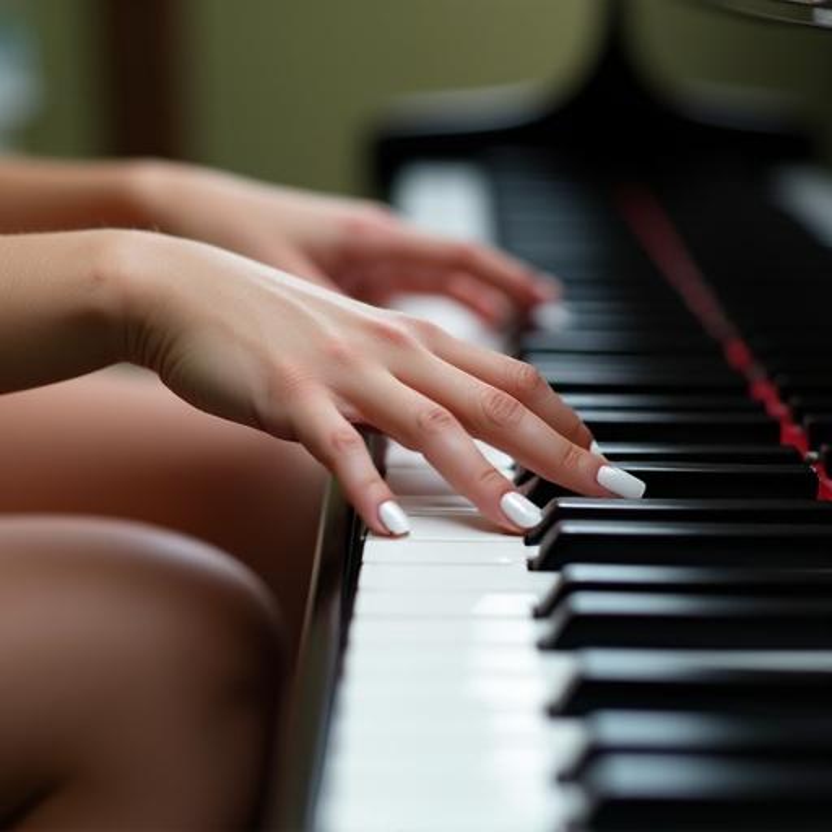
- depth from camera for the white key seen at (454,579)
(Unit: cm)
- 61.0 centimetres
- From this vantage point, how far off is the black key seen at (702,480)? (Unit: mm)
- 661 millimetres
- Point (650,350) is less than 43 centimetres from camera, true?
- no
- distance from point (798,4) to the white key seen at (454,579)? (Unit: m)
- 0.208 metres
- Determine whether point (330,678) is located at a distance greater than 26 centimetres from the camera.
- yes
